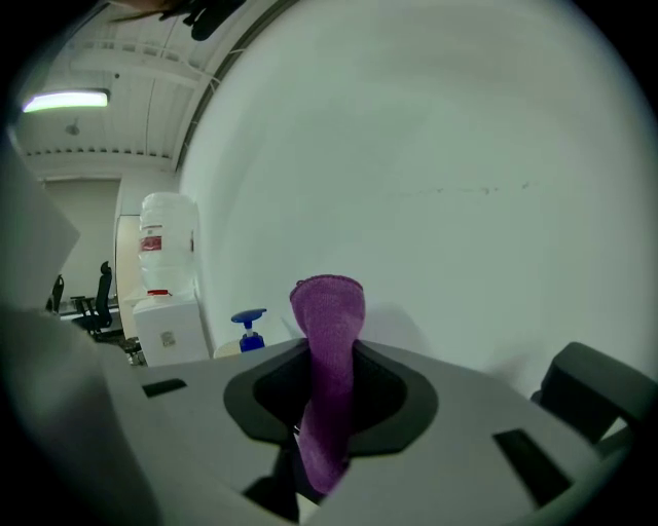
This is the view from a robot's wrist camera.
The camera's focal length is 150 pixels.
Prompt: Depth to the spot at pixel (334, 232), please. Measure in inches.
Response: 5.6 inches

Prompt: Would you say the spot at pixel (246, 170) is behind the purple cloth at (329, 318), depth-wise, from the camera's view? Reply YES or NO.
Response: YES

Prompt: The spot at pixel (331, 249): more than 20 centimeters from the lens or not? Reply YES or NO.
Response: NO

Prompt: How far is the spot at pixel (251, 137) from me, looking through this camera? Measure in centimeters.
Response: 23.7 centimeters

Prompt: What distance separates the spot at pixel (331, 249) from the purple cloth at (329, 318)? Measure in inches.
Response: 2.7 inches

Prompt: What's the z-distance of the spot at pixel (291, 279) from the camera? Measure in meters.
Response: 0.181 meters

